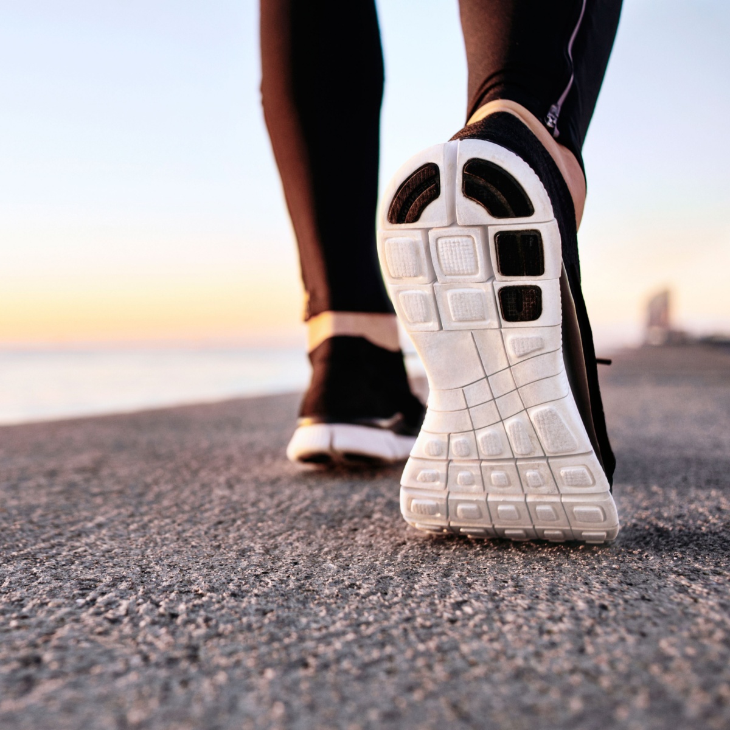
Looking at the picture, what's the actual width of the rear running shoe near (497,340)?
Approx. 8.6 cm

What's the camera's distance to the rear running shoe near (497,340)?
Approx. 48.0 cm

